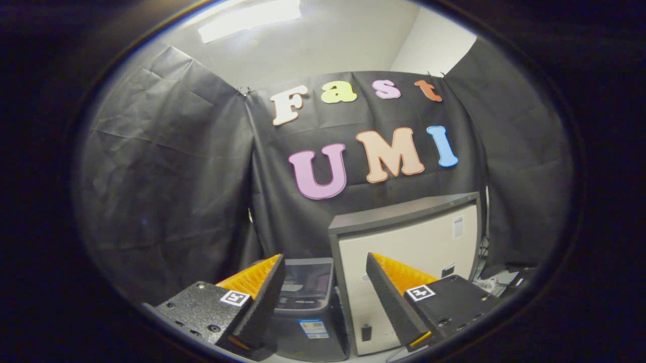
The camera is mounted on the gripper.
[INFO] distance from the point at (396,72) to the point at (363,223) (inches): 51.6
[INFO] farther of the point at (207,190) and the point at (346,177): point at (346,177)
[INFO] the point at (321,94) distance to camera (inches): 35.1
